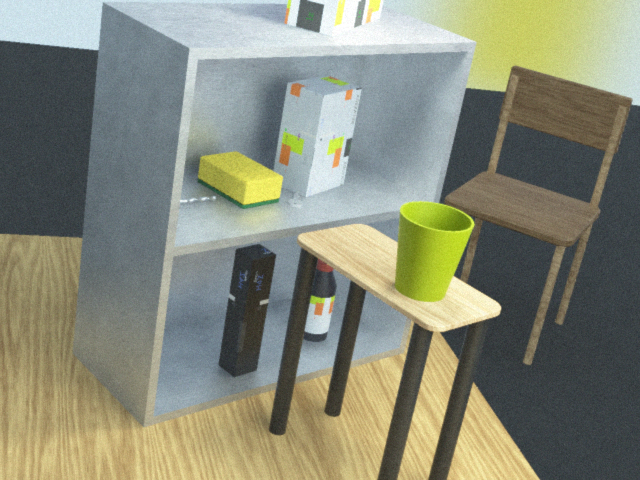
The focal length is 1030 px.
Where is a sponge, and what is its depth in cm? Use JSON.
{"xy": [240, 179], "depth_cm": 145.2}
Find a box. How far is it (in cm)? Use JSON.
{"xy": [246, 309], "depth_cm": 149.1}
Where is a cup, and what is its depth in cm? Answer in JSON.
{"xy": [429, 248], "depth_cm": 119.4}
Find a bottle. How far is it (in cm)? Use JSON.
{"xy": [320, 303], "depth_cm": 164.7}
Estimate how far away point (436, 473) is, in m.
1.36
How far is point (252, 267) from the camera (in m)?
1.46
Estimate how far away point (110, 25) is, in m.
1.33
